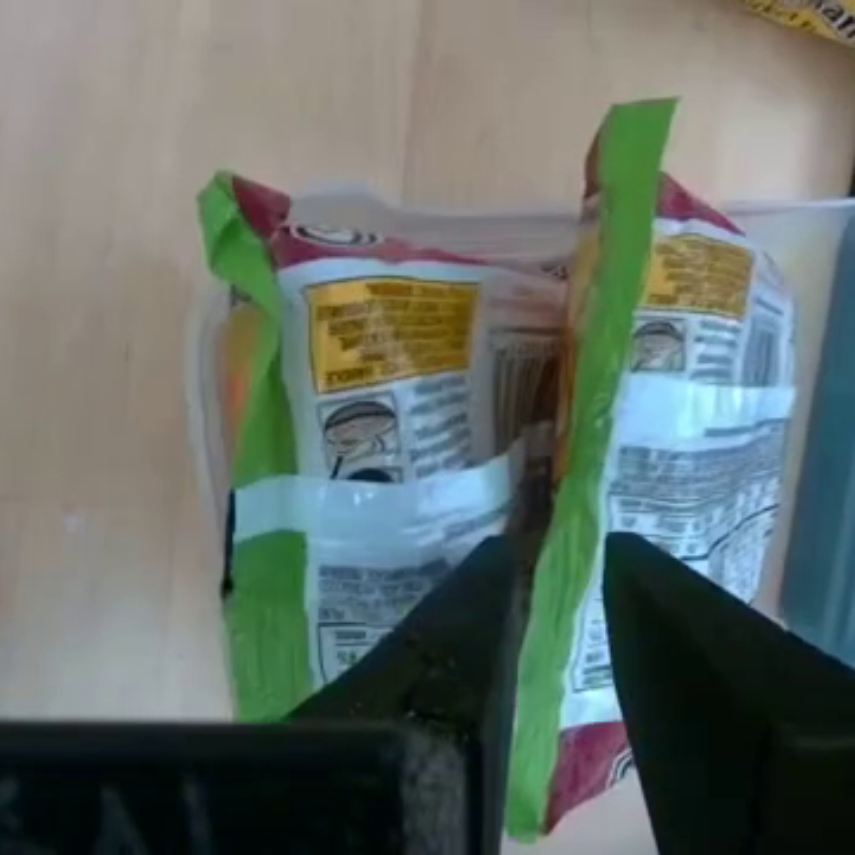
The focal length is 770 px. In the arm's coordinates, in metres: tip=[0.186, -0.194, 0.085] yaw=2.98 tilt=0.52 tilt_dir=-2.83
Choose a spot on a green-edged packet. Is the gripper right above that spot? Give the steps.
Green-edged packet: pixel (604, 381)
Spot straight below the gripper: (527, 550)
Error right in the picture ~ 0.012 m
Error up in the picture ~ 0.025 m
Picture right, in the arm's axes = (cos(yaw), sin(yaw)) = (cos(2.98), sin(2.98)) = (-0.987, 0.161)
Picture up, in the arm's axes = (-sin(yaw), cos(yaw)) = (-0.161, -0.987)
Move = error right * picture right + error up * picture up = 0.012 * (-0.987, 0.161) + 0.025 * (-0.161, -0.987) = (-0.016, -0.023) m
New position = tip + move = (0.186, -0.194) + (-0.016, -0.023) = (0.170, -0.217) m
Length of the move = sqrt((-0.016)**2 + (-0.023)**2) = 0.028 m
Lined up (within 0.02 m)? 0.028 >= 0.02, so no
